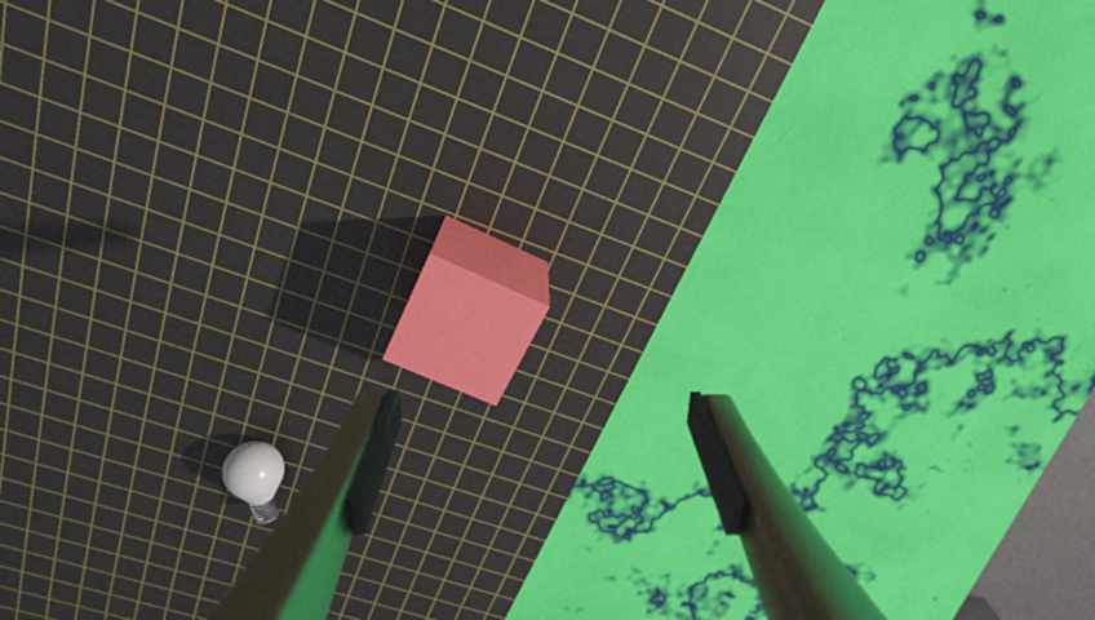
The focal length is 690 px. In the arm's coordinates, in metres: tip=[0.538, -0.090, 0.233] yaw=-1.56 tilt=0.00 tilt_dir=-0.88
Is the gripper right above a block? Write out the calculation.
Block: pixel (471, 311)
Spot straight below the gripper: (540, 207)
Offset right in the image ≈ -0.025 m
Offset up in the image ≈ -0.027 m
Image right, in the arm's axes = (cos(yaw), sin(yaw)) = (cos(-1.56), sin(-1.56)) = (0.011, -1.000)
Image up, in the arm's axes = (-sin(yaw), cos(yaw)) = (1.000, 0.011)
Move = offset right · image right + offset up · image up = -0.025 · (0.011, -1.000) + (-0.027) · (1.000, 0.011) = (-0.027, 0.025) m
New position = tip + move = (0.538, -0.090) + (-0.027, 0.025) = (0.511, -0.065) m
Distance to move = √((-0.027)² + 0.025²) = 0.037 m
Lined up (within 0.02 m)? 0.037 ≥ 0.02, so no
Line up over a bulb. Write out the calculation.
Bulb: pixel (255, 478)
Spot straight below the gripper: (540, 207)
Offset right in the image ≈ -0.128 m
Offset up in the image ≈ -0.122 m
Image right, in the arm's axes = (cos(yaw), sin(yaw)) = (cos(-1.56), sin(-1.56)) = (0.011, -1.000)
Image up, in the arm's axes = (-sin(yaw), cos(yaw)) = (1.000, 0.011)
Move = offset right · image right + offset up · image up = -0.128 · (0.011, -1.000) + (-0.122) · (1.000, 0.011) = (-0.123, 0.127) m
New position = tip + move = (0.538, -0.090) + (-0.123, 0.127) = (0.415, 0.037) m
Distance to move = √((-0.123)² + 0.127²) = 0.177 m
Lined up before the move (within 0.02 m)? 0.177 ≥ 0.02, so no
